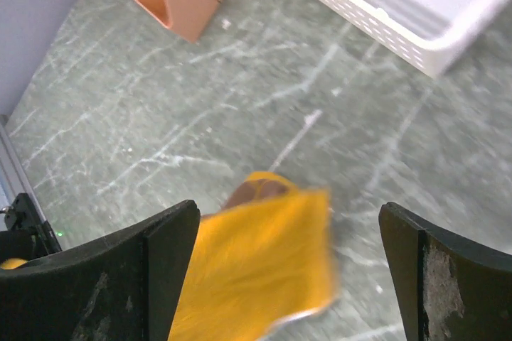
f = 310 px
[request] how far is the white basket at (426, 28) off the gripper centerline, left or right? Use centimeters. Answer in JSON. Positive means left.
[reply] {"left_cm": -11.9}
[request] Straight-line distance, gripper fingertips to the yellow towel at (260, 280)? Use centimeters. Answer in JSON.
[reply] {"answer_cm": 13.5}
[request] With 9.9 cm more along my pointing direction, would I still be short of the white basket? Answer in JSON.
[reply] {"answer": true}
